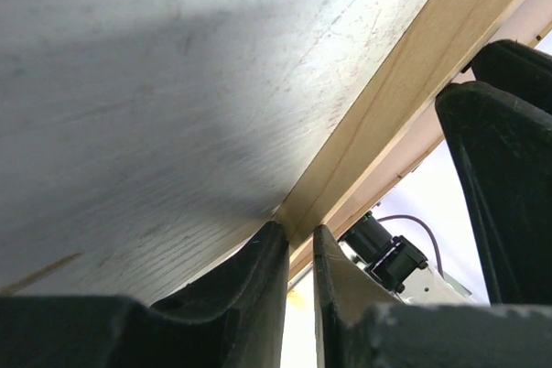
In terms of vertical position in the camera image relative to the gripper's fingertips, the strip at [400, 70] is further up.
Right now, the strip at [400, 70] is 72 mm from the gripper tips.
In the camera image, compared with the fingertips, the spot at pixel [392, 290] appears lower.
